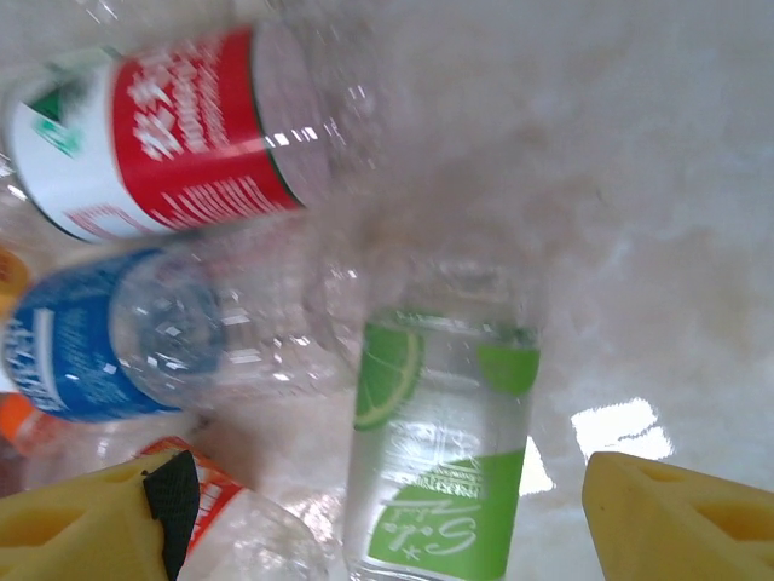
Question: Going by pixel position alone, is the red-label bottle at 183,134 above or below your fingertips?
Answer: above

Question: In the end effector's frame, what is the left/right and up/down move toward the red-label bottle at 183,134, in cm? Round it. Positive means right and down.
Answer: -6, -5

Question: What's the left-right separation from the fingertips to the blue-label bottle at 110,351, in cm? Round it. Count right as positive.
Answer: -9

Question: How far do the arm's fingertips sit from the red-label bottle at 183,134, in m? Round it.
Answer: 0.11

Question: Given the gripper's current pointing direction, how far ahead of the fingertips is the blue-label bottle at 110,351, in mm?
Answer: 59

